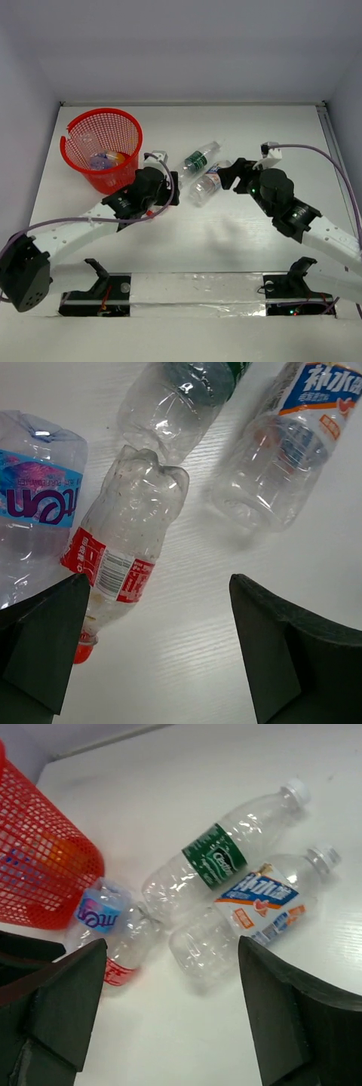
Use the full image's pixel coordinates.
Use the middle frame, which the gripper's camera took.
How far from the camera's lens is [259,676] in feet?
0.346

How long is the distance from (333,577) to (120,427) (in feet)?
0.801

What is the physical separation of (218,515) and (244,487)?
4.9 cm

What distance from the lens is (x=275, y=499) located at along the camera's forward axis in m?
0.216

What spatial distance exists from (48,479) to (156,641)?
0.154 metres

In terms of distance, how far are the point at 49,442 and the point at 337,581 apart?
28.0 centimetres

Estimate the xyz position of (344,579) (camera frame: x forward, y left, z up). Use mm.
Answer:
(296, -162, -36)

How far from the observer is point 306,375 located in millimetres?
223

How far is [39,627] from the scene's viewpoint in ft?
0.308

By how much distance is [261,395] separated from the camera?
28.1 cm

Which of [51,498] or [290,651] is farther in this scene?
[51,498]

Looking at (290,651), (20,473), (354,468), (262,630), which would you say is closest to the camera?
(290,651)

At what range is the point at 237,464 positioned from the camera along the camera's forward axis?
9.12 inches

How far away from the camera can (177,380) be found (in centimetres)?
20.7

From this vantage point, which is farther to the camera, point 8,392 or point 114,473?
point 8,392

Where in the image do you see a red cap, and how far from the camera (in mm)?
(82, 653), 206 mm

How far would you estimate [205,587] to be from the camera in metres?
0.260

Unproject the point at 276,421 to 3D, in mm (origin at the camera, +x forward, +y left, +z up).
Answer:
(220, -70, 89)
